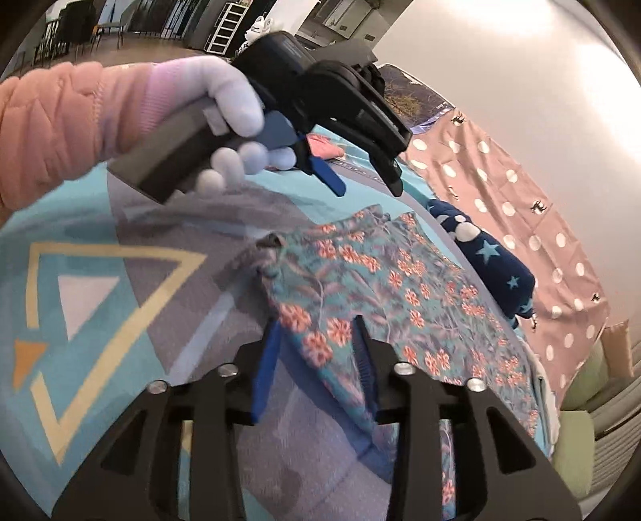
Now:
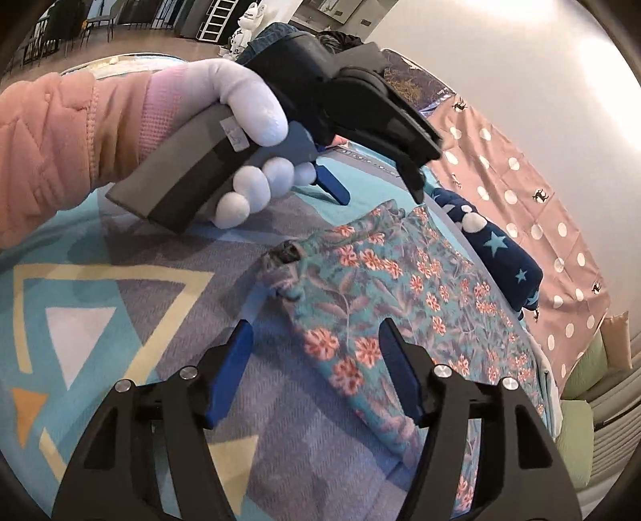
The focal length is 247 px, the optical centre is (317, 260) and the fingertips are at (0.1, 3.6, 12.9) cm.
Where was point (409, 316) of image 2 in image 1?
[384, 306]
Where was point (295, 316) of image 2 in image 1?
[271, 291]
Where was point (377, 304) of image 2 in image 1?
[352, 292]
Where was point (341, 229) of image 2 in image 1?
[323, 226]
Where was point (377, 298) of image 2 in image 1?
[352, 287]
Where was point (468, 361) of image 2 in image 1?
[449, 356]
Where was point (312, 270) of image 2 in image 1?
[291, 257]
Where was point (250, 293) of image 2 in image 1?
[237, 273]
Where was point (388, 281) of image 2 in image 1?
[365, 274]
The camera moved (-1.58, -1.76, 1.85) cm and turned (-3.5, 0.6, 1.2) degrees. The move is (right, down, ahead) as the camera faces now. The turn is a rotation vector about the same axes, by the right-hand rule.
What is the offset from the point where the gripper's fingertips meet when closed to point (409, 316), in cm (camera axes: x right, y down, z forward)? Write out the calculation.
Match in image 1: (384, 306)
Lens distortion: too large to triangulate
Estimated depth ≈ 17.0 cm
Right of the camera ≈ 6.7 cm
Down from the camera ≈ 4.1 cm
From the fingertips = (right, down, depth) − fingertips = (6.7, 4.1, 17.0) − (0.1, 3.6, 12.9) = (6.6, 0.5, 4.1) cm
Between the fingers? no
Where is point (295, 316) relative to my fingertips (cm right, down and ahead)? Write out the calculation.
Match in image 1: (271, 291)
Lens distortion: small
Without the rotation = (271, 291) rotated by (3.5, -0.6, -1.2) degrees = (269, 277)
Parallax in y = 277 − 316 = -39 px
Pixels from centre = 277 − 260 = 17 px
Depth = (focal length × move down − pixels from centre × move ahead) ÷ parallax = (247 × (-1.76) − 17 × 1.85) ÷ (-39) = (-434.72 − 31.45) ÷ (-39) = -466.17 ÷ (-39) = 12.0 cm
Right of the camera = (x − centre x) × depth ÷ focal length = (295 − 317) × 12.0 ÷ 247 = -1.1 cm
Down from the camera = (y − centre y) × depth ÷ focal length = (316 − 260) × 12.0 ÷ 247 = 2.7 cm
From the fingertips = (right, down, depth) − fingertips = (-1.1, 2.7, 12.0) − (0.1, 3.6, 12.9) = (-1.2, -0.9, -0.9) cm
Between the fingers? maybe
